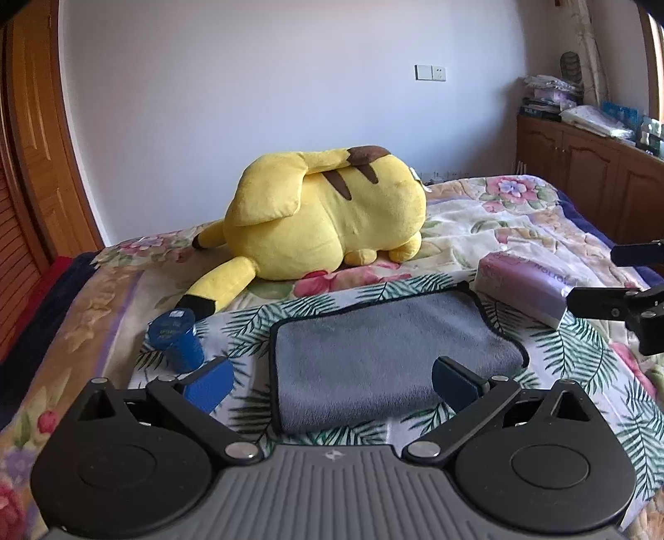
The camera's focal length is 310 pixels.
| measured depth of the palm-leaf cloth seen at (581,353) | 31.4 centimeters |
| closer one (the point at (283,206), the blue cylindrical container) | The blue cylindrical container |
| the point at (538,276) vs the point at (199,155) farther | The point at (199,155) |
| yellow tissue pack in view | Nope |
| distance from camera to the point at (482,57) | 116.1 centimeters |
| far object the purple tissue pack vs the point at (285,33) | The point at (285,33) |
| the large yellow plush toy seen at (328,216) depth estimate | 52.4 centimeters |
